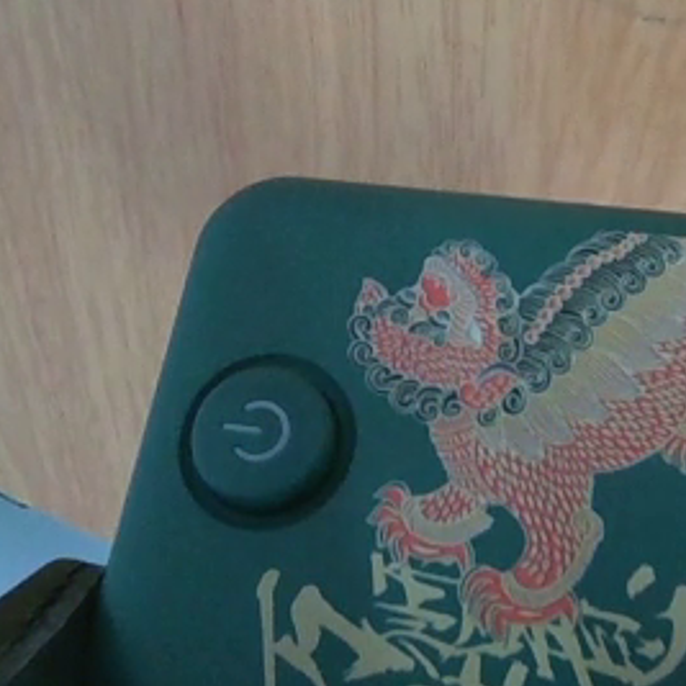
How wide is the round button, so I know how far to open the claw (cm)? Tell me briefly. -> For the round button, the width is 1.3 cm.
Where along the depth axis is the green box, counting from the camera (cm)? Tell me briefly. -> The estimated depth of the green box from the camera is 7.9 cm.
